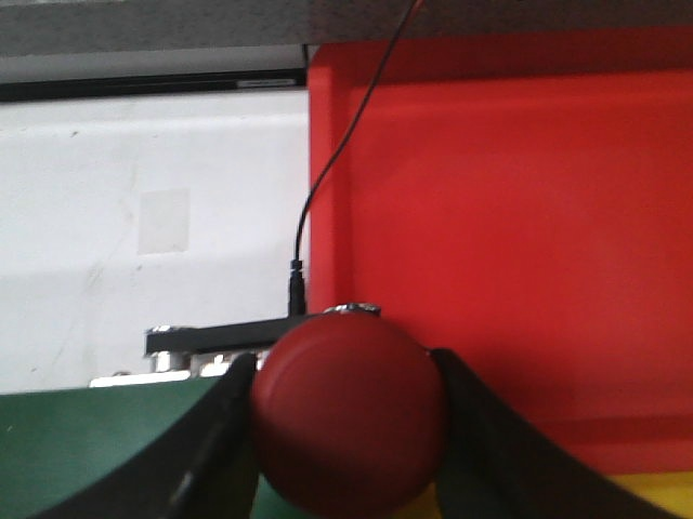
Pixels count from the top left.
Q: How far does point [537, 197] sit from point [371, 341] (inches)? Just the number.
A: 10.5
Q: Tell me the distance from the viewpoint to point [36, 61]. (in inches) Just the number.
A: 12.9
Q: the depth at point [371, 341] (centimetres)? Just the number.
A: 9.2
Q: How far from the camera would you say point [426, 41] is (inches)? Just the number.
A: 12.3
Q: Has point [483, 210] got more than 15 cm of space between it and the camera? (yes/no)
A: Yes
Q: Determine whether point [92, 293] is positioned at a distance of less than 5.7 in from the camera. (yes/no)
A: No
